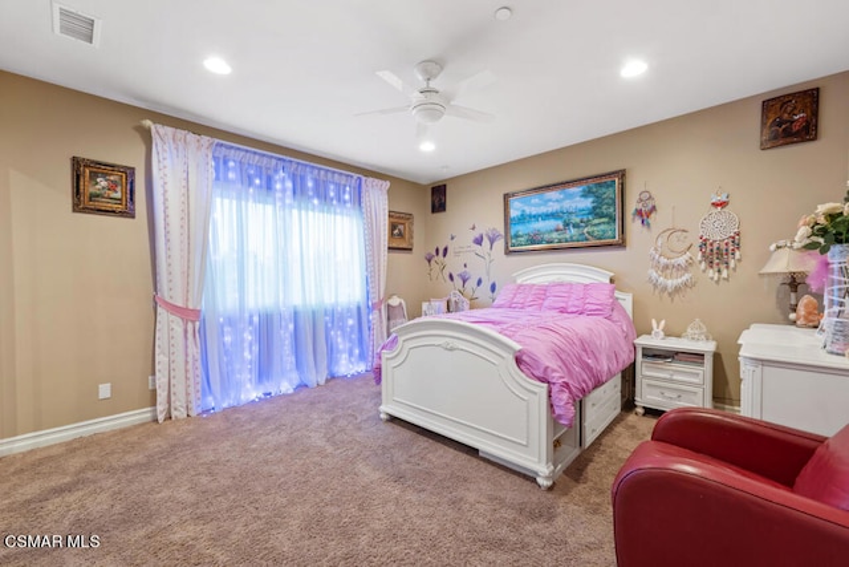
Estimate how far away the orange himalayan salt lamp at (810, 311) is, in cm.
229.7
